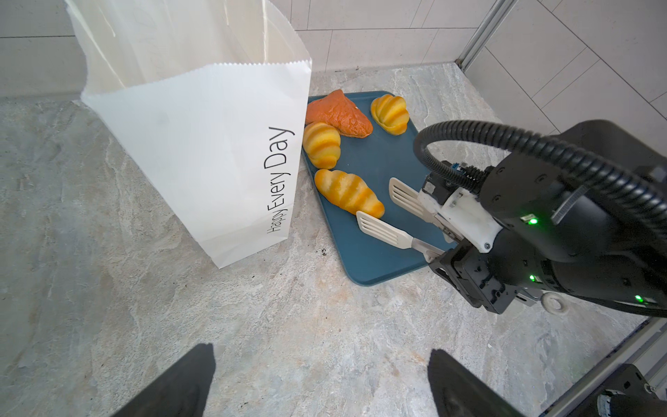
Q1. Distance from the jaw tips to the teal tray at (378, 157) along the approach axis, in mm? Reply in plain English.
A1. Depth-wise, along the approach, the teal tray at (378, 157) lies in front of the fingers by 421 millimetres.

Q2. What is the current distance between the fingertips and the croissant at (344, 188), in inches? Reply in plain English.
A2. The distance from the fingertips to the croissant at (344, 188) is 12.1 inches.

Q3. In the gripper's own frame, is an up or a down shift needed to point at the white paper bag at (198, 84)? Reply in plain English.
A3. For pointing at the white paper bag at (198, 84), the required vertical shift in the gripper's own frame is up.

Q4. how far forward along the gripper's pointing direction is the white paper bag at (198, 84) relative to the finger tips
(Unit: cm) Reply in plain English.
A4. Along the gripper's pointing direction, the white paper bag at (198, 84) lies ahead of the fingertips by 7.4 centimetres.

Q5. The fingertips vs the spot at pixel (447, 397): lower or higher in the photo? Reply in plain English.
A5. The fingertips are higher in the photo.

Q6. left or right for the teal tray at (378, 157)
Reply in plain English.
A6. In the photo, the teal tray at (378, 157) is found to the right of the gripper.

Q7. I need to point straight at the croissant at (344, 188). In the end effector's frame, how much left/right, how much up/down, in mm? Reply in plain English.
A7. The in-plane displacement from the gripper axis to the croissant at (344, 188) amounts to 39 millimetres right and 41 millimetres down.

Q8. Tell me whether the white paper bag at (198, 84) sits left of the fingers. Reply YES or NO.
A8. YES.

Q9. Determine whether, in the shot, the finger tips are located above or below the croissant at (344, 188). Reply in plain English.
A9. The finger tips appear below the croissant at (344, 188) in the shot.

